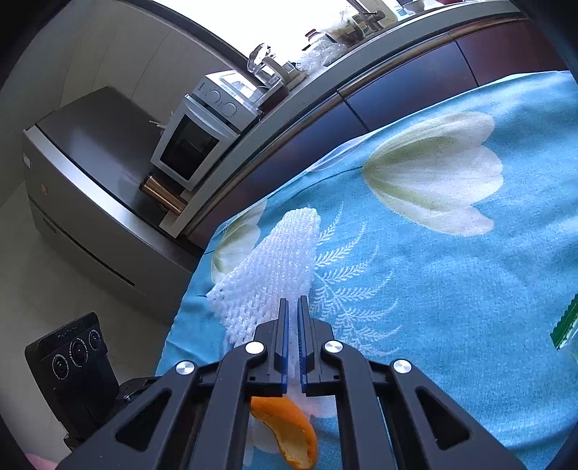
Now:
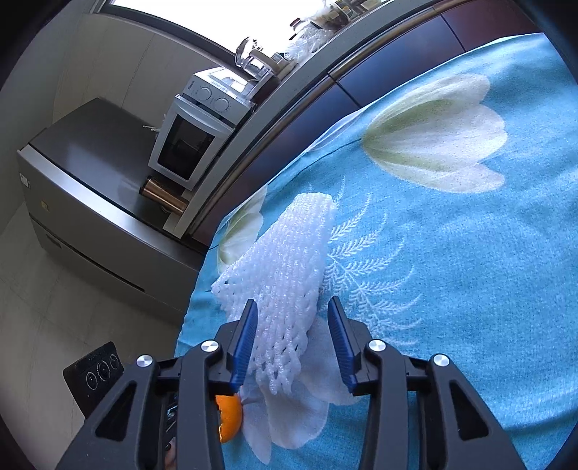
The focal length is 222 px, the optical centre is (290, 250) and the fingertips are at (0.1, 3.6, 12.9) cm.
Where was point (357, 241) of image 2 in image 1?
[348, 268]
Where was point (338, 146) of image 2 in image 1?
[340, 170]
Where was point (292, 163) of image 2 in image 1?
[293, 180]
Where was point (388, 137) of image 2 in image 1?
[389, 169]
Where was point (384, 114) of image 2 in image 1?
[387, 144]
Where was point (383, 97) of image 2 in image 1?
[389, 126]
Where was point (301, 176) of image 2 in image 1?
[301, 195]
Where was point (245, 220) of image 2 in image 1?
[243, 231]
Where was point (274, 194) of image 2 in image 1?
[273, 209]
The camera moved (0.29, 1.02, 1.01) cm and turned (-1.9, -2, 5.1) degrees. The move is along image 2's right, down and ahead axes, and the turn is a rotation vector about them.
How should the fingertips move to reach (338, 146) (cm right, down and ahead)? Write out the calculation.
Match in image 1: (340, 170)
Lens distortion: too large to triangulate
Estimated depth: about 20.7 cm
Right of the camera: about 5.0 cm
Down from the camera: about -10.7 cm
Offset = (right, down, depth) - fingertips = (5.0, -10.7, 20.7) - (0.1, 3.6, 12.9) = (4.9, -14.3, 7.8) cm
Is that point where the fingertips would close? no
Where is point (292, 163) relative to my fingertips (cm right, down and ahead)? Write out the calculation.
Match in image 1: (293, 180)
Lens distortion: small
Without the rotation = (293, 180) rotated by (1.9, 2, -5.1) degrees = (294, 171)
Shift in y = 171 - 163 = 8 px, too small to triangulate
Estimated depth: about 27.4 cm
Right of the camera: about 0.3 cm
Down from the camera: about -11.4 cm
Offset = (right, down, depth) - fingertips = (0.3, -11.4, 27.4) - (0.1, 3.6, 12.9) = (0.2, -15.0, 14.5) cm
Is that point where the fingertips would close? no
